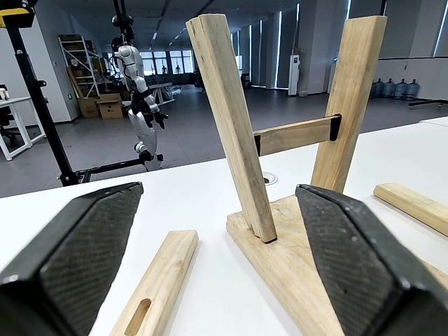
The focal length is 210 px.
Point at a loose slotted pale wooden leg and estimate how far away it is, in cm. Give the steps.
Pixel: (157, 284)
Edges: (142, 277), (178, 297)
Size in the image = √((178 − 142)² + (297 − 277)²) = 41 px
Real size ≈ 4.0 cm
Depth = focal length × real size ÷ size in the image = 210 × 4.0 ÷ 41 = 20.5 cm
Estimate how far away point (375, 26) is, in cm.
19.2
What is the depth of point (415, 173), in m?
0.418
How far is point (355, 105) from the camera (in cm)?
22.3
